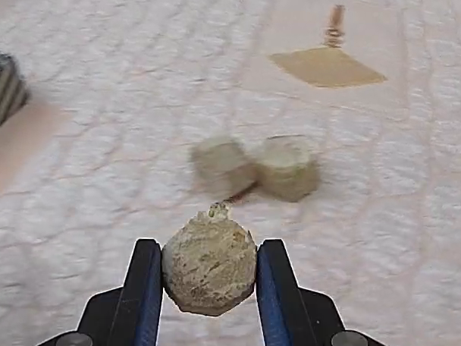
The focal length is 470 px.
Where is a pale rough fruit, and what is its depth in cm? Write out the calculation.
Position in the image: (211, 253)
Opposite edges: (171, 297), (249, 233)
Size in pixels = √((249 - 171)² + (297 - 233)²) = 101 px
Actual size ≈ 2.6 cm
Distance from the camera = focal length × actual size / size in pixels = 470 × 2.6 / 101 = 12.1 cm
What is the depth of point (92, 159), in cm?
25.7
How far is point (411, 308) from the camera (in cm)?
16.5
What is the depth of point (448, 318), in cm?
15.7
